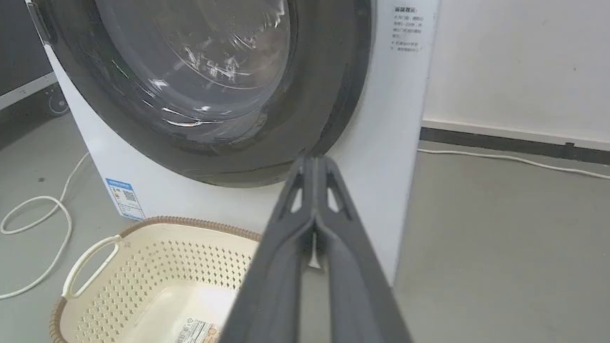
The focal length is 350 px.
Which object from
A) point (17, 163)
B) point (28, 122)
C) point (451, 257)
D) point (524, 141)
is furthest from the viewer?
point (28, 122)

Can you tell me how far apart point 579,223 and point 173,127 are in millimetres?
854

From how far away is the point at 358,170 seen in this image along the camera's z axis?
19.12 inches

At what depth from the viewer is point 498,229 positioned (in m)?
0.749

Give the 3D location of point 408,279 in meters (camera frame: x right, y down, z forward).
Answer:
(0.196, 0.205, 0.668)

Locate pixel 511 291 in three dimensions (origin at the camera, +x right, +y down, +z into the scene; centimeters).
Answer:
(37.9, 22.0, 63.5)

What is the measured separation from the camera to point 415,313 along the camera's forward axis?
614 millimetres

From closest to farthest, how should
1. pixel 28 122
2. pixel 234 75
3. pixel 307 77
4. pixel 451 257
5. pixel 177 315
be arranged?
pixel 307 77 → pixel 234 75 → pixel 177 315 → pixel 451 257 → pixel 28 122

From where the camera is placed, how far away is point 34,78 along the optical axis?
43.91 inches

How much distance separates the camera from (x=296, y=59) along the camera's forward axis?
0.380m

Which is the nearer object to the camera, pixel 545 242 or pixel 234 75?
pixel 234 75

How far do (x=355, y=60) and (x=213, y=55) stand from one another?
0.253 metres

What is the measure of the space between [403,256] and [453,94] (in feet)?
1.569

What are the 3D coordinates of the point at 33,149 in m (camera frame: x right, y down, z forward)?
(-0.893, -0.071, 1.109)

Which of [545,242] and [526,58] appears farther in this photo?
[526,58]

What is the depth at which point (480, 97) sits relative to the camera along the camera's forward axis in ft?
2.940

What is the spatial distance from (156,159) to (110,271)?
7.73 inches

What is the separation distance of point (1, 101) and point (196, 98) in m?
0.917

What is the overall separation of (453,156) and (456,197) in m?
0.176

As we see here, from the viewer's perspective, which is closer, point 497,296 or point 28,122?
point 497,296

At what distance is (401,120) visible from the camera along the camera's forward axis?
41.7cm

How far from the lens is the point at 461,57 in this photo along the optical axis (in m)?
0.852

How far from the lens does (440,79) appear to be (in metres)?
0.905
